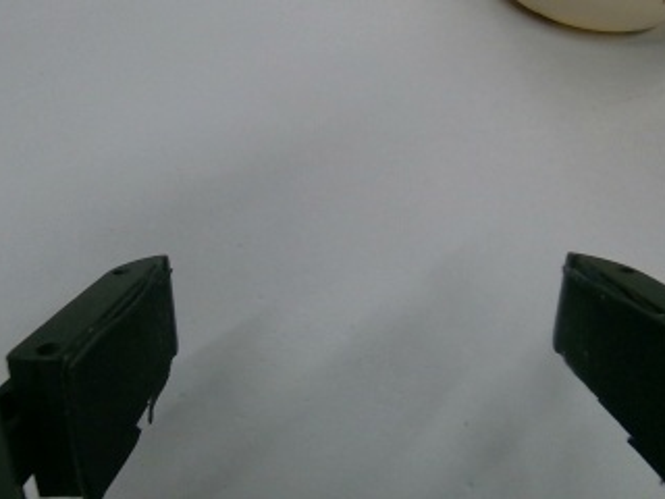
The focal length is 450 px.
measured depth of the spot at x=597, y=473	11 centimeters
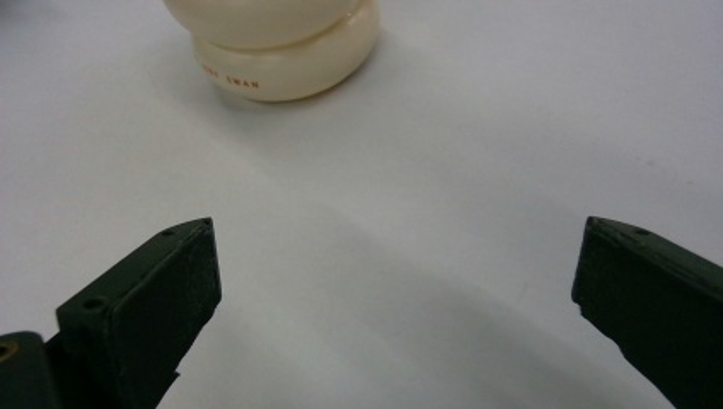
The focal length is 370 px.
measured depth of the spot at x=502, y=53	20 centimeters
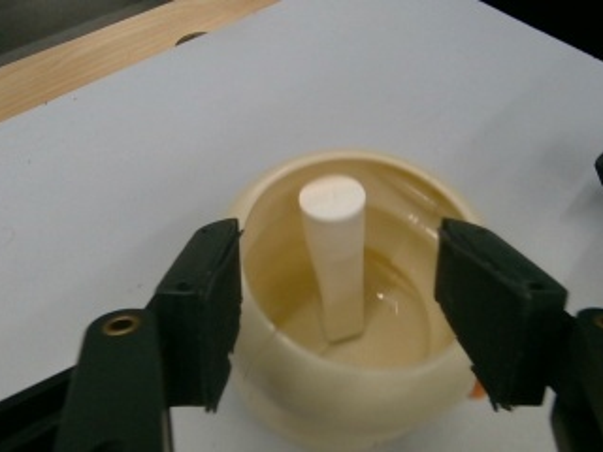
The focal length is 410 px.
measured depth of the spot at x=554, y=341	7 centimeters
